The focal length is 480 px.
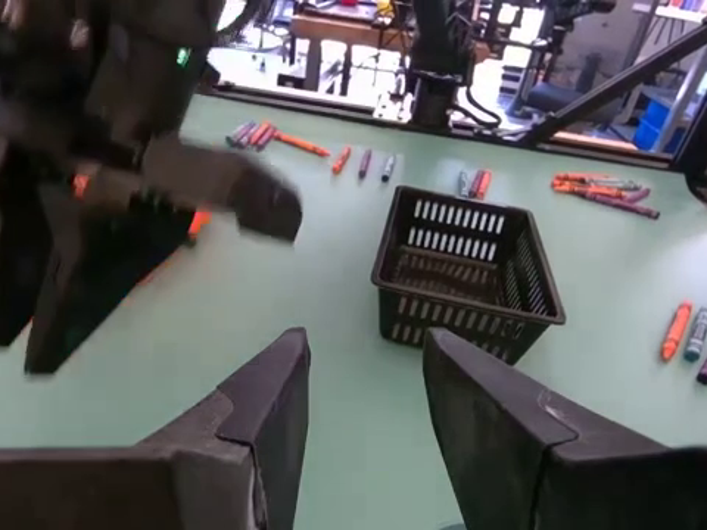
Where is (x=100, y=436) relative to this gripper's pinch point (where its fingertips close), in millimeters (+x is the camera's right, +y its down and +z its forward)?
(-141, 74, 141)

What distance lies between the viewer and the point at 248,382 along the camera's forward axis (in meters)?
0.077

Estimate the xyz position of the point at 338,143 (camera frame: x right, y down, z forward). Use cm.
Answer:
(-2.4, -17.4, 68.8)

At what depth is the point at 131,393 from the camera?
0.280m

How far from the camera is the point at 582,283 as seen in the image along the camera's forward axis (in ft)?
1.534

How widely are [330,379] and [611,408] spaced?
0.193m

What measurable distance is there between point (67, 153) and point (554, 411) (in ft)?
0.538

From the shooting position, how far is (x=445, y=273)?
432 millimetres

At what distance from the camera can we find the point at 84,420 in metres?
0.258

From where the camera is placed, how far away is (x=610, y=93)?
68.9 centimetres

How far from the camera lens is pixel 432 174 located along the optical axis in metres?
0.647

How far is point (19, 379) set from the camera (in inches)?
10.80

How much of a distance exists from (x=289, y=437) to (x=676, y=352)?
0.416 metres

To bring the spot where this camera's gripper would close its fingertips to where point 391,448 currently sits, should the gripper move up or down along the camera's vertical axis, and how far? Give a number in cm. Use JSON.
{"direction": "down", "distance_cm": 8.7}

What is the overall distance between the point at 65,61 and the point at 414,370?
0.271 meters

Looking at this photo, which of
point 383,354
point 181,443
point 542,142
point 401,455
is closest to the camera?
point 181,443

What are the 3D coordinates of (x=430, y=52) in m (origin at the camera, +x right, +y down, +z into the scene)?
(0.107, -0.297, 0.674)

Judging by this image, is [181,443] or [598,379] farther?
[598,379]

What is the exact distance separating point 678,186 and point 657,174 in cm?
4.7

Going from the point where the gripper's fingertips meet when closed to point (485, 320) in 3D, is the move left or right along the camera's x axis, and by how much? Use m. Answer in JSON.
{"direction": "right", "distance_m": 0.080}

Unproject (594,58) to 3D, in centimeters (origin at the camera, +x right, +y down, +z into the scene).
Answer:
(138.3, -119.3, 283.1)

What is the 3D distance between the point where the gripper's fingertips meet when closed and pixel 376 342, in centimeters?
24.9

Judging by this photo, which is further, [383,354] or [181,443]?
[383,354]

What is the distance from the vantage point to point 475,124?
0.793 m

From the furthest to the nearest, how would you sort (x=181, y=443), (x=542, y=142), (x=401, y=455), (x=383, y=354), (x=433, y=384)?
(x=542, y=142) > (x=383, y=354) > (x=401, y=455) > (x=433, y=384) > (x=181, y=443)

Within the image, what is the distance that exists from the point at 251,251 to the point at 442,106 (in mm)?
435

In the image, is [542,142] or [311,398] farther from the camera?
[542,142]
